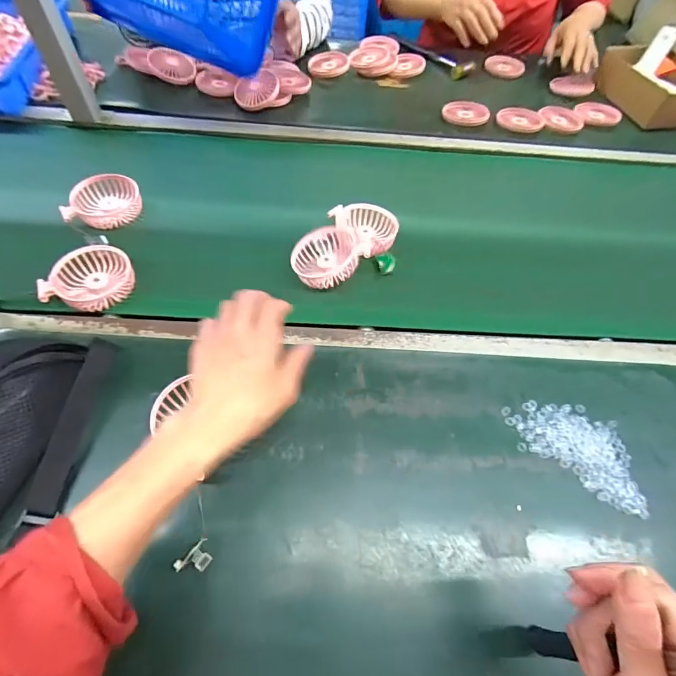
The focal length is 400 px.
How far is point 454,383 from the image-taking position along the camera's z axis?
1.520 ft

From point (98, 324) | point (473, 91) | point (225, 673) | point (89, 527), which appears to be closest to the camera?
point (89, 527)

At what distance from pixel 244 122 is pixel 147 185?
0.284 metres

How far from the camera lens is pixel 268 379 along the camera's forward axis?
32.4cm

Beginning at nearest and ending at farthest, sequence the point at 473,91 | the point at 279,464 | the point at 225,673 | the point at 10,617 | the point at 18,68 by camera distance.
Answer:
the point at 10,617
the point at 225,673
the point at 279,464
the point at 18,68
the point at 473,91

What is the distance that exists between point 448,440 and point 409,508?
0.084 m

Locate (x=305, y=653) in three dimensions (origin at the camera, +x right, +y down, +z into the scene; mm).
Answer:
(-26, 257, 323)

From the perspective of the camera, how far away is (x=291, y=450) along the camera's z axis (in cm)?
41.5

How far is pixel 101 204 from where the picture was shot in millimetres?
569

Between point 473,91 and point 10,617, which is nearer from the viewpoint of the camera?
point 10,617

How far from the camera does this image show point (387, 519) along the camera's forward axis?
38.8 cm

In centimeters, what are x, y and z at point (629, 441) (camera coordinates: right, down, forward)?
(32.7, 11.7, 44.5)

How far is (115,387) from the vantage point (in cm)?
42.5

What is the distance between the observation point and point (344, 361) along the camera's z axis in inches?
18.43

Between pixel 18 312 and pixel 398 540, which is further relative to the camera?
pixel 18 312

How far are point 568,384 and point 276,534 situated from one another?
37.9 centimetres

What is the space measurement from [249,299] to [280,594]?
26.1 cm

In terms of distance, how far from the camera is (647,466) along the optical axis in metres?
0.436

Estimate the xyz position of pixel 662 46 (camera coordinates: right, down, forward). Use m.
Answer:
(0.683, -0.612, 0.833)

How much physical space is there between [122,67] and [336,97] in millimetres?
522

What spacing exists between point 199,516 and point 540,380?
1.340 ft

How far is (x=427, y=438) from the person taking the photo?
0.430 meters
